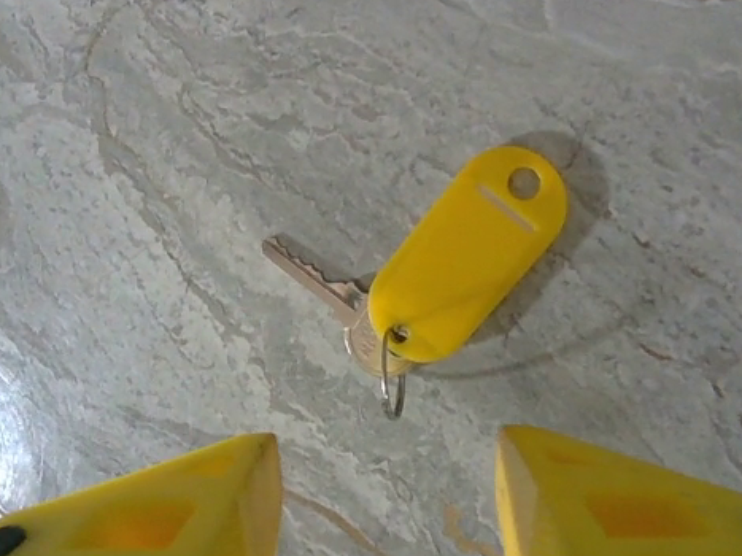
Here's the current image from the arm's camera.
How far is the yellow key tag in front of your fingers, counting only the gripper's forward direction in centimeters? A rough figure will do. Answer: approximately 4 centimeters
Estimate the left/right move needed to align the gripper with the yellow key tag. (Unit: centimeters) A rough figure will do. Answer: 2 centimeters to the right
